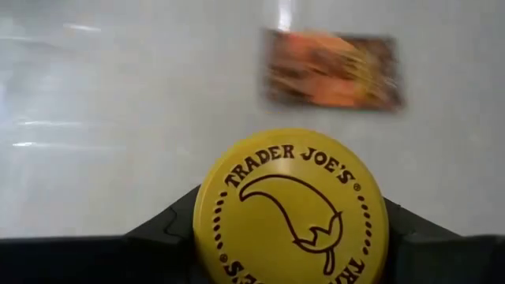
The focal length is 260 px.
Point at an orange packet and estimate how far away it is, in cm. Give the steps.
Pixel: (331, 69)
Endpoints: (265, 64), (398, 75)
Apparent size = sqrt((398 - 265)**2 + (75 - 64)**2) = 133 px
Physical size ~ 12.9 cm
Distance = focal length * physical size / apparent size = 260 * 12.9 / 133 = 25.2 cm
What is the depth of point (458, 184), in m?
0.212
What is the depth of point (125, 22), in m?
0.285
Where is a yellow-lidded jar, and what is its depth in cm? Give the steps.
Pixel: (291, 207)
Endpoints: (194, 206), (384, 206)
Apparent size = 384 - 194 = 190 px
Physical size ~ 5.0 cm
Distance = focal length * physical size / apparent size = 260 * 5.0 / 190 = 6.8 cm
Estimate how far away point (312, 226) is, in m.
0.065
